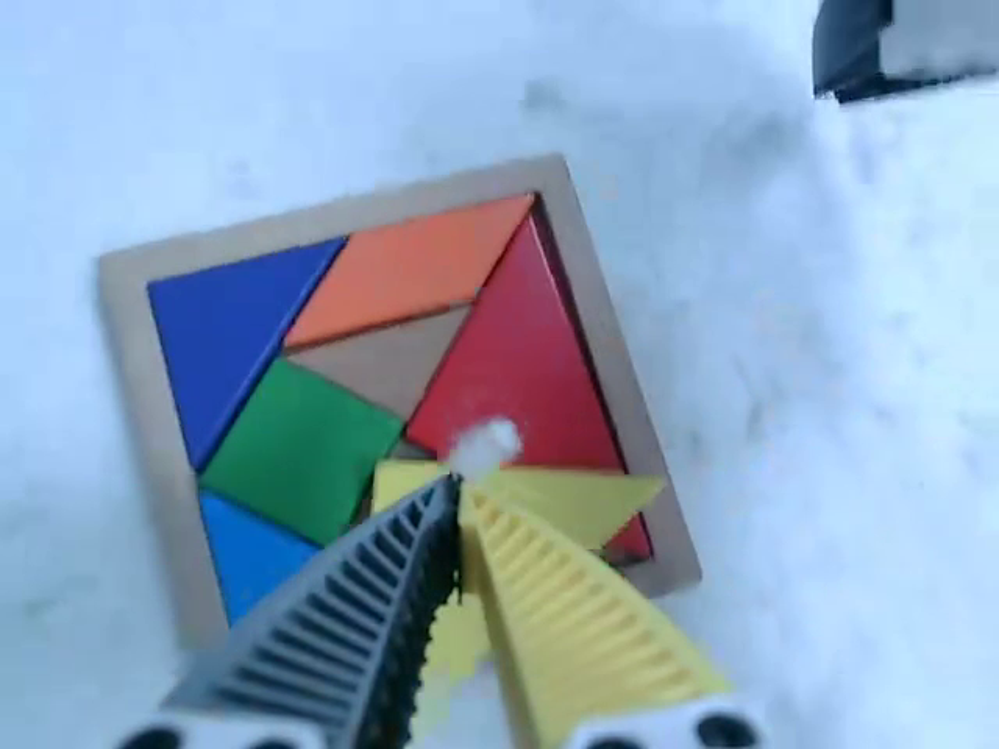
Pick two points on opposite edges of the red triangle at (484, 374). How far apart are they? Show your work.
True size ≈ 4.2 cm
Edge pixels: (424, 396), (577, 342)
Apparent size = √((577 − 424)² + (396 − 342)²) = 162 px
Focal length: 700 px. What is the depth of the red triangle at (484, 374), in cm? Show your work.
Depth = focal length × true size / apparent size = 700 × 4.2 / 162 = 18.1 cm
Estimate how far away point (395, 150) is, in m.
0.19
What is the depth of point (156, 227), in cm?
18.2
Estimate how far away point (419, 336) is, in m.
0.18
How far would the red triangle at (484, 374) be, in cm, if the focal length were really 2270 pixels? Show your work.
Depth = focal length × true size / apparent size = 2270 × 4.2 / 162 = 58.9 cm
